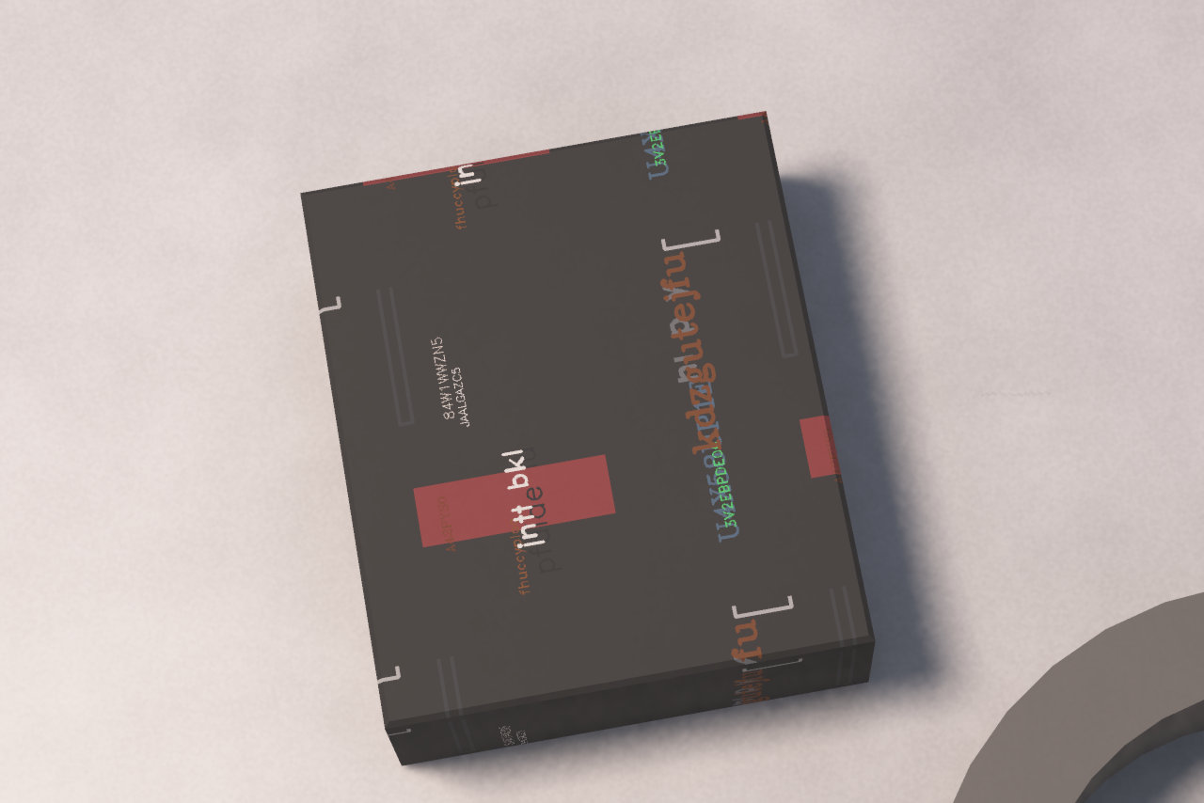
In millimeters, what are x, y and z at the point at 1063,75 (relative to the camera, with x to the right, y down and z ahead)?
(72, -51, 526)

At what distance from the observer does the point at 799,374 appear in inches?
19.08

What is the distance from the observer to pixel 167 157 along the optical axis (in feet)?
1.73

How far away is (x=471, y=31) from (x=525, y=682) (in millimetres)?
115

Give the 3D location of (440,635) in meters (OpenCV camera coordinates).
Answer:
(-0.023, 0.033, 0.475)

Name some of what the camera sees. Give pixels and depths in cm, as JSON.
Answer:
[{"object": "box", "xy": [585, 439], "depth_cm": 48.3}]

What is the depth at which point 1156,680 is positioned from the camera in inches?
18.57

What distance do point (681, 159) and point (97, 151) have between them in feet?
0.32

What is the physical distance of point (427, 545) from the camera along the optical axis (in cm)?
47.9

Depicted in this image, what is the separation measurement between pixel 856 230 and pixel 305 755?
116 mm

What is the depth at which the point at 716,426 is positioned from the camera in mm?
483

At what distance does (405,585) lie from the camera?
0.48m

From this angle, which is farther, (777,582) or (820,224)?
(820,224)

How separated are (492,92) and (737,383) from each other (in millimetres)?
73

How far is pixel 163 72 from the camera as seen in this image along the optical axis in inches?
20.94

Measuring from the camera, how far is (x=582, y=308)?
0.49 metres

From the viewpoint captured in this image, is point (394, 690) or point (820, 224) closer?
point (394, 690)
